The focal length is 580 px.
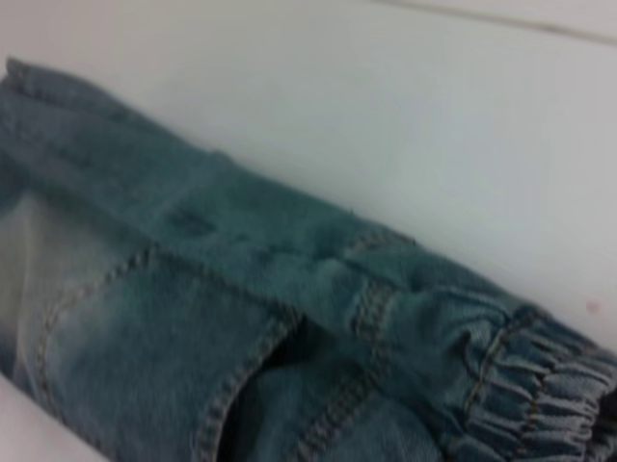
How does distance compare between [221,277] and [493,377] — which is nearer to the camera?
[493,377]

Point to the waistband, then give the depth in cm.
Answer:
[521,376], 19.4 cm

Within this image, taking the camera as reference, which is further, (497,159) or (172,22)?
(172,22)

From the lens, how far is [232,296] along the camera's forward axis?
26.3 cm

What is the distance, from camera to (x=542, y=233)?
0.278 metres

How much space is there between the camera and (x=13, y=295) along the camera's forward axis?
0.319m

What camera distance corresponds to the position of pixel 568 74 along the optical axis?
1.023ft

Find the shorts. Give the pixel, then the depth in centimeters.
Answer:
(242, 308), 25.7 centimeters

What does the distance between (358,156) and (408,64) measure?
68 millimetres

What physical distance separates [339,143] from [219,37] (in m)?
0.141

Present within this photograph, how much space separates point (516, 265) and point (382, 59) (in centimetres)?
15.6

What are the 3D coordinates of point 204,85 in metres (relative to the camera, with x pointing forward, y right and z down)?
(0.397, -0.074, -0.100)

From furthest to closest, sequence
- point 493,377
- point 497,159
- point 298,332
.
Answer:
point 497,159, point 298,332, point 493,377

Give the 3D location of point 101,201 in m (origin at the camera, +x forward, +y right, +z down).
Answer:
(0.326, -0.118, -0.017)

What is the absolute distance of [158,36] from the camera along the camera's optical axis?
1.429 feet

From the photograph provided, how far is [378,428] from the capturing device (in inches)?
8.44

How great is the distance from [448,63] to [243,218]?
0.155 meters

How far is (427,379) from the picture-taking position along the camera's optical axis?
21.0 cm

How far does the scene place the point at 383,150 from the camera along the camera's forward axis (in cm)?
32.7
